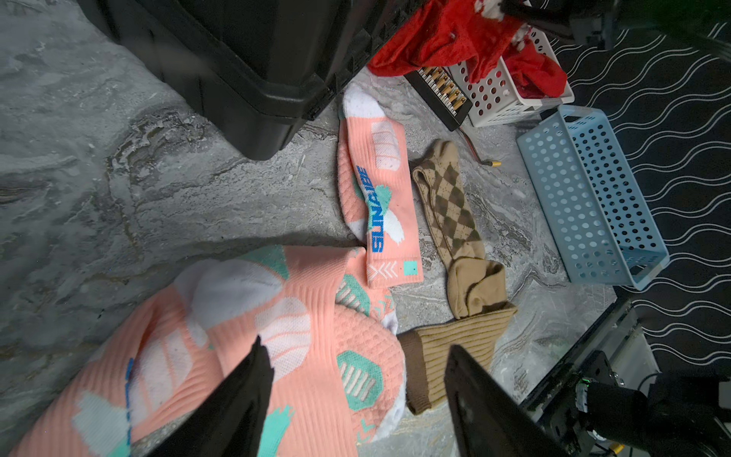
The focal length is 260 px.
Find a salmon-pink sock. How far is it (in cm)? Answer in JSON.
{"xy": [377, 137], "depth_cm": 29.8}
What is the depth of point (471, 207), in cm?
38.0
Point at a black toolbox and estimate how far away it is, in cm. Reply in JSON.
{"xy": [257, 62], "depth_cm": 14.2}
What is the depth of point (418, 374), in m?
0.26
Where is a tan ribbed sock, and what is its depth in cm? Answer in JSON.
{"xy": [473, 332], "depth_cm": 30.4}
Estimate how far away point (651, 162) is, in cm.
48.2
